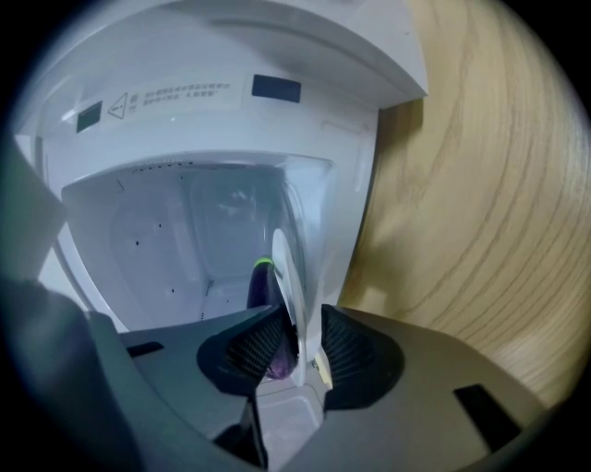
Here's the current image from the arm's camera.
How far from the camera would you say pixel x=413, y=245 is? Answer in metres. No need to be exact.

The depth of pixel x=413, y=245 is 0.08 m.

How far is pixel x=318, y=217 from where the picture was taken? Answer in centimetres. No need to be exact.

Relative to the camera, pixel x=318, y=217 sits at a depth of 11 cm.

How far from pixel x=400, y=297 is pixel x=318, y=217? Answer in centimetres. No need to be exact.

Measured in 3D, the distance from pixel x=318, y=217 to pixel x=400, y=297 is 9 cm.

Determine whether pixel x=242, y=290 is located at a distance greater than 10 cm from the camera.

yes

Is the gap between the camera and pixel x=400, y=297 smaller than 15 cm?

yes

